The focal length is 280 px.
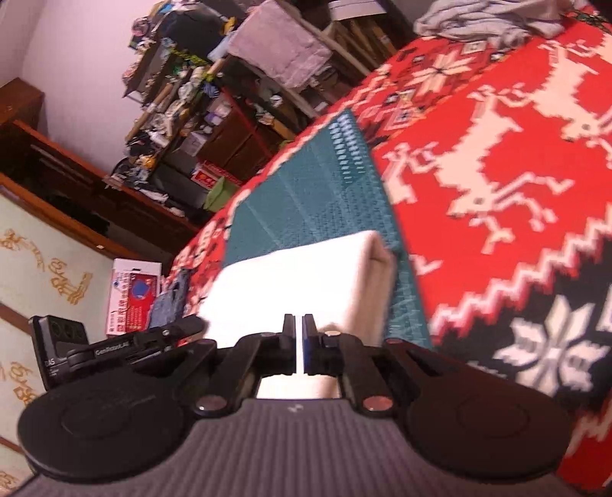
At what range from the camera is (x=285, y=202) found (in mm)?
357

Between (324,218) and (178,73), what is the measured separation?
6.464ft

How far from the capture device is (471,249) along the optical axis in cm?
14.0

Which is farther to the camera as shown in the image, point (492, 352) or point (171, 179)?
point (171, 179)

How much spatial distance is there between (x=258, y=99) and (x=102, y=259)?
4.682ft

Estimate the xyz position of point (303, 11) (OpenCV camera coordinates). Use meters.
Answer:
(0.050, -1.310, 1.140)

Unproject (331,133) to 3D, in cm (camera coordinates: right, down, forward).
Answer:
(4.9, -15.5, 35.2)

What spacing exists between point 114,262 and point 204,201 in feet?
3.615

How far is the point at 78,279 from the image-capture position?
1413 mm

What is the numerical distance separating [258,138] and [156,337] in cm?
163.4

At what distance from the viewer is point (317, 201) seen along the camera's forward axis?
0.969ft

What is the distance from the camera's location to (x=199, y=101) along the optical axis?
1.547m

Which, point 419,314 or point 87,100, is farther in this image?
point 87,100

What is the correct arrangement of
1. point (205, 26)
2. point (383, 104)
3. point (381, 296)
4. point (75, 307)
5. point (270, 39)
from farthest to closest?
point (75, 307) → point (205, 26) → point (270, 39) → point (383, 104) → point (381, 296)

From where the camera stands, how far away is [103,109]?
1.702 metres

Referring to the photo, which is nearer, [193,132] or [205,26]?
[205,26]

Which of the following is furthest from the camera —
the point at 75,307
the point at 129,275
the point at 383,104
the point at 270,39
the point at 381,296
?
the point at 129,275

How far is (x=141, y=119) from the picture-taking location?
172.9 centimetres

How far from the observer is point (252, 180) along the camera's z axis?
0.518m

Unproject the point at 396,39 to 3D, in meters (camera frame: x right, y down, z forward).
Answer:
(0.563, -1.168, 1.172)

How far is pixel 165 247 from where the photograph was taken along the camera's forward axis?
2833 millimetres

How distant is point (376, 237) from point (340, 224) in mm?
82

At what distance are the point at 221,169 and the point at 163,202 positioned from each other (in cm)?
53.4
